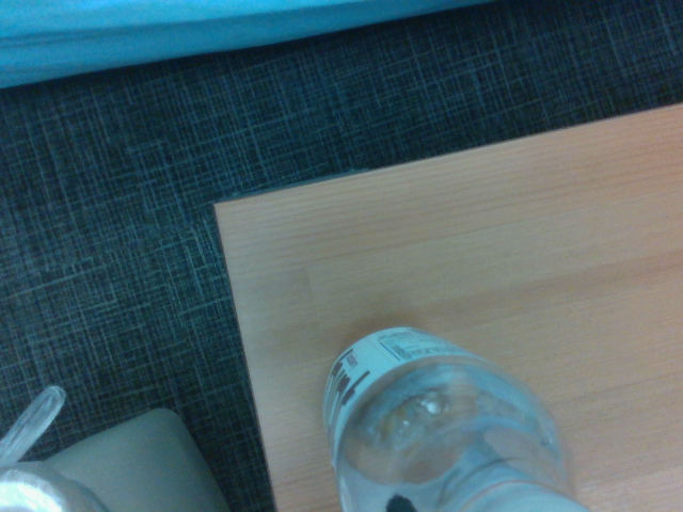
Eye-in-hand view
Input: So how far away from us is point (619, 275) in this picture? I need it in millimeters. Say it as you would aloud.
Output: Three hundred nineteen millimetres.
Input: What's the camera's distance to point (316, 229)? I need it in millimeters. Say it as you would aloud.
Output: Three hundred fifteen millimetres.
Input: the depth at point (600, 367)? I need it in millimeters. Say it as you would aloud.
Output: Three hundred seventeen millimetres.
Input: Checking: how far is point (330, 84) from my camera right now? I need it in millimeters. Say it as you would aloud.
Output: Eight hundred four millimetres.
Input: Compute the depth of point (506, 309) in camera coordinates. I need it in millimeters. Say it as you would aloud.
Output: Three hundred seventeen millimetres.
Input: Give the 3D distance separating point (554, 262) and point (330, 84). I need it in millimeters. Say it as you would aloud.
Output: Five hundred forty-three millimetres.
